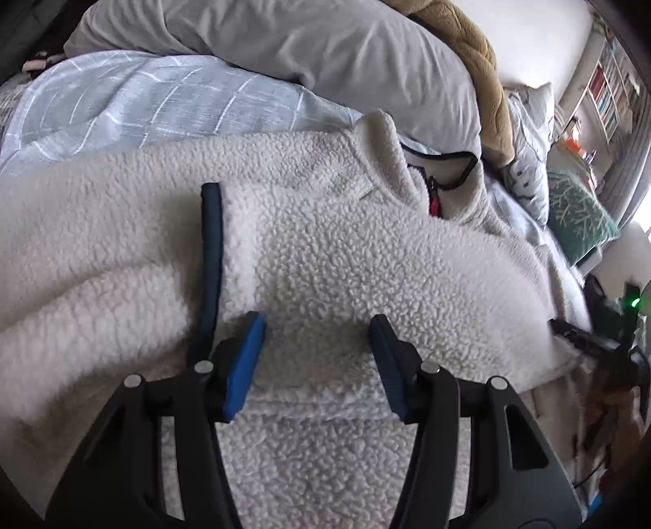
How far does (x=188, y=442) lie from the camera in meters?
0.045

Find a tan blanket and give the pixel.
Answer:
(480, 73)

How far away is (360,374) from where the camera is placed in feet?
0.349

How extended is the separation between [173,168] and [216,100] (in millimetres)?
110

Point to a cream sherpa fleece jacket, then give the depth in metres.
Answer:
(326,252), 0.134 metres

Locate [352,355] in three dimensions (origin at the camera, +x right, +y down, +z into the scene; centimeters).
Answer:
(1.7, 4.4, 11.2)

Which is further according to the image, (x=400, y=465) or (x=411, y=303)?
(x=411, y=303)

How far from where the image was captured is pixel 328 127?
9.03 inches

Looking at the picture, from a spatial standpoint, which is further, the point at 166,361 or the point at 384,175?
the point at 384,175

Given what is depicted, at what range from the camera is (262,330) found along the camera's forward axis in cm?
11.0

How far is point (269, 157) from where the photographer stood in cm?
17.3

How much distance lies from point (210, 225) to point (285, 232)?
0.041 metres

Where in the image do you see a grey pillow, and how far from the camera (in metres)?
(305, 49), 0.239 metres

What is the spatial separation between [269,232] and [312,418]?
9.5 centimetres

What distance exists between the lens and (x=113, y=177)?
0.396 ft

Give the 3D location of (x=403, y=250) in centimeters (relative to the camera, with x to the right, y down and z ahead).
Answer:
(5.4, -0.7, 14.8)

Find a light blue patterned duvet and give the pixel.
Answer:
(122, 106)

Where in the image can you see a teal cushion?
(578, 216)

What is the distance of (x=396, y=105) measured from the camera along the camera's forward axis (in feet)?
0.919

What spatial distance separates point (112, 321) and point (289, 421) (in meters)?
0.093

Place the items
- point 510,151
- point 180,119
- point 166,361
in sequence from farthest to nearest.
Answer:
point 510,151
point 180,119
point 166,361

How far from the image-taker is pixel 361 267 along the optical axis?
0.134m
